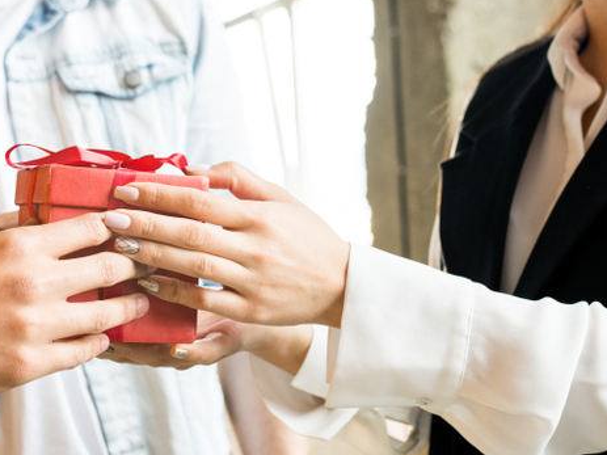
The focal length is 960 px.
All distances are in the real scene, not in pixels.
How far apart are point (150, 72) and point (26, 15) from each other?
0.18 meters

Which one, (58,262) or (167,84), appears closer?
(58,262)

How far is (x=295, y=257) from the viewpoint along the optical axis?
2.66 ft

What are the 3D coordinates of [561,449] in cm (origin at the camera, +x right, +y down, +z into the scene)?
(21, 18, 86)

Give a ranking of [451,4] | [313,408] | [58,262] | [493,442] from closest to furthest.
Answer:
[58,262]
[493,442]
[313,408]
[451,4]

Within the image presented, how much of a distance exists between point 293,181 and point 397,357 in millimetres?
1065

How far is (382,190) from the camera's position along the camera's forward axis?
1.66m

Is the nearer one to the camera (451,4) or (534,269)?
(534,269)

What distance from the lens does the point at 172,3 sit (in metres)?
1.27

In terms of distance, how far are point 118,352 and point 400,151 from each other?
34.0 inches

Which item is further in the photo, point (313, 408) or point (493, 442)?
point (313, 408)

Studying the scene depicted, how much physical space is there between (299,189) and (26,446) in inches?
35.1

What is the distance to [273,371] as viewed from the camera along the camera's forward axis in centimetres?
109

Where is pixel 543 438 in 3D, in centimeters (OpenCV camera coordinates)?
(19, 17, 83)

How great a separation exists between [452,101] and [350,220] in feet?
1.03

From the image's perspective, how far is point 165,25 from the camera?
125 centimetres

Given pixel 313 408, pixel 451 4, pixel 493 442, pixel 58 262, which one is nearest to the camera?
pixel 58 262

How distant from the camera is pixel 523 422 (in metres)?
0.83

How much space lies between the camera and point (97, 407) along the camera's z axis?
113 cm

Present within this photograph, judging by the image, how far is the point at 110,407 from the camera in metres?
1.14

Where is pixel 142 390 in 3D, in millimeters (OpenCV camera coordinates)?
(-196, 197, 1169)

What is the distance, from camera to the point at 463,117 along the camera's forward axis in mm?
1244
